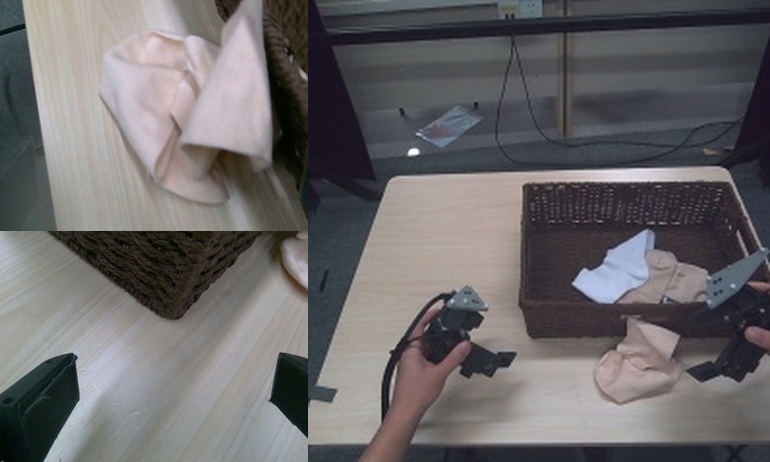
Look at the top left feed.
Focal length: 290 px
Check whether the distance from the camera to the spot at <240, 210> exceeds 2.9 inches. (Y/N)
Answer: Y
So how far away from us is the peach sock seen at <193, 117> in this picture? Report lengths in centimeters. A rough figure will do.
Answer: Somewhere near 14 centimeters.
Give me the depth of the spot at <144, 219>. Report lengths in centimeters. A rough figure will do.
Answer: 19 centimeters from the camera.
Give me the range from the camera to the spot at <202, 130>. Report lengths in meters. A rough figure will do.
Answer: About 0.14 meters from the camera.
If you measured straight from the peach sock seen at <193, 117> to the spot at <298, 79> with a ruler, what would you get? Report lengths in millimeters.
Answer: I get 51 millimeters.
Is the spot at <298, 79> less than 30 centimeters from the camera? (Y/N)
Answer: Y
